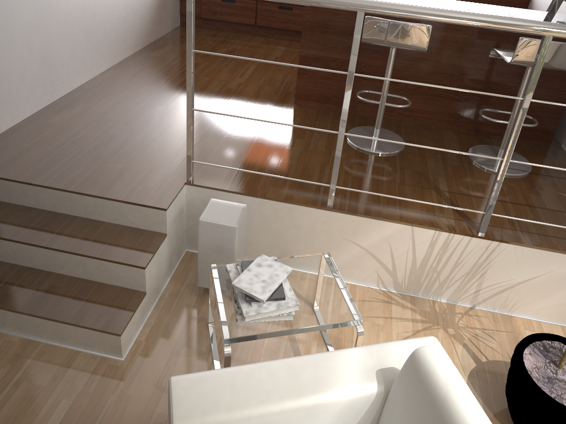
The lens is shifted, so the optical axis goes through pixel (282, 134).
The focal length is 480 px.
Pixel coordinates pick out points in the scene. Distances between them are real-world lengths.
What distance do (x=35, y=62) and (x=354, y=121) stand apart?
215cm

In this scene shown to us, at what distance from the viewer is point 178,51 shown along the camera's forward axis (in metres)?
4.53

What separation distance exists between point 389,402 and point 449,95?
94.7 inches

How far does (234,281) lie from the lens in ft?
6.20

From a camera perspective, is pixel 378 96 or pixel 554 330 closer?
pixel 554 330

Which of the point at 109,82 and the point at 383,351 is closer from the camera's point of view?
the point at 383,351

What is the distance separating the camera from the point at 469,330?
7.92 feet

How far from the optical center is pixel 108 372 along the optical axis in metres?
2.04

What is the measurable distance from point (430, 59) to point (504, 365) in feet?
6.29

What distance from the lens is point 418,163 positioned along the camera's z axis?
9.79ft

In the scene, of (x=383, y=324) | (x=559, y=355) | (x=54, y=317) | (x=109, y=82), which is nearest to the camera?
(x=559, y=355)

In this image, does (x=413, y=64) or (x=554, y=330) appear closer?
(x=554, y=330)

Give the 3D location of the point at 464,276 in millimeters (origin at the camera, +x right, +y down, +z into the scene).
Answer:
(934, 730, 2490)

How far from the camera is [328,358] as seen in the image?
152cm

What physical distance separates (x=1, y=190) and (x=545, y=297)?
283 centimetres

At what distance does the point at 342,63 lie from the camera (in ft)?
11.3

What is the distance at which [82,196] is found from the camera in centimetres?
241

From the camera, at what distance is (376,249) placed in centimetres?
252

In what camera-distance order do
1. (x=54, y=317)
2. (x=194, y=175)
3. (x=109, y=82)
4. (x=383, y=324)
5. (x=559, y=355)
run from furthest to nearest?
(x=109, y=82) > (x=194, y=175) > (x=383, y=324) > (x=54, y=317) > (x=559, y=355)

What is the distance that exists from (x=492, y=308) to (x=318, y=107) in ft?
5.80

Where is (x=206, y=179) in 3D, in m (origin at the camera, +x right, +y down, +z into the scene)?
(-0.41, 0.24, 2.61)

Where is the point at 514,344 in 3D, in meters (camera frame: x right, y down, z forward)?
(1.13, 1.03, 2.36)

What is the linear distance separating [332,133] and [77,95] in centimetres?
183
